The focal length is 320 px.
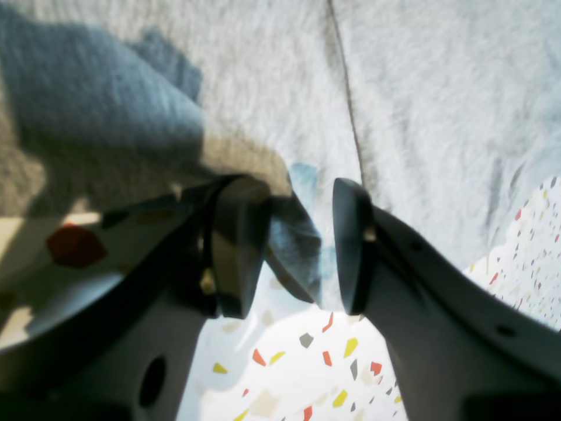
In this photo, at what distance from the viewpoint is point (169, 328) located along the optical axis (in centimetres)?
7.4

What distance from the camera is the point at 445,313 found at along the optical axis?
0.195 ft

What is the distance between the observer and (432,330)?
0.06 m

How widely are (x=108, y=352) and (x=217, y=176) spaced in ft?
0.21

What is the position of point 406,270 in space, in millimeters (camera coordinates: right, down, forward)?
(29, 14, 72)

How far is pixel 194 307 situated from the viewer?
0.288ft

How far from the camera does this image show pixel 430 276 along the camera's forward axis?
0.223ft

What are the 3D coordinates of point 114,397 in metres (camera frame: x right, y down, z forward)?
(-0.029, 0.033, 0.056)

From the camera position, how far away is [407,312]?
7.2 centimetres

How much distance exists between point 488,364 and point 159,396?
0.219ft

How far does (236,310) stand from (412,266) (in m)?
0.05

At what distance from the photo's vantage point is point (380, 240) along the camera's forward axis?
0.08 meters

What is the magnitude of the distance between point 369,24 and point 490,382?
12.7 cm

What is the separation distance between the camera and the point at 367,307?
0.301 ft

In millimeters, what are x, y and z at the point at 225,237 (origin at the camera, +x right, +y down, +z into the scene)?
(-14, 7, 84)

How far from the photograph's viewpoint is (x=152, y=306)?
65 millimetres
